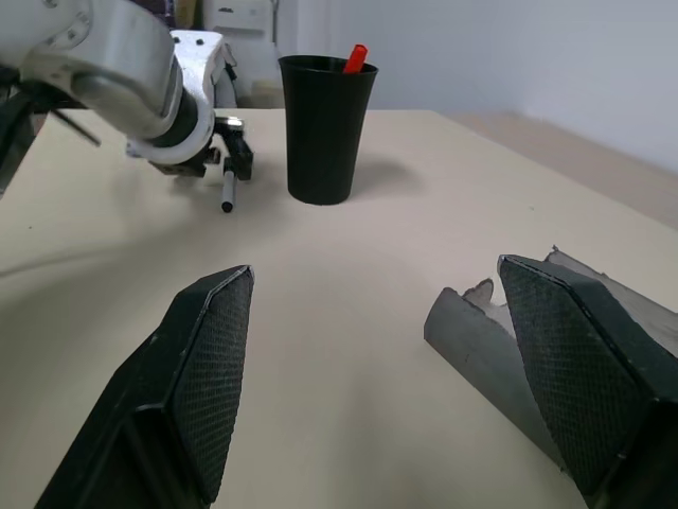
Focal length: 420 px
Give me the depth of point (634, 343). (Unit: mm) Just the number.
63
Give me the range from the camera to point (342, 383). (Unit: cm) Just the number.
21.1
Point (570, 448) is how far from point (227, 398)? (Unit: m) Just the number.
0.063
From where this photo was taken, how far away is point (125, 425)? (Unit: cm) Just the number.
5.5
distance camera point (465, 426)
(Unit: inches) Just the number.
7.7
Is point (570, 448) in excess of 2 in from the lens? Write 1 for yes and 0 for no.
1
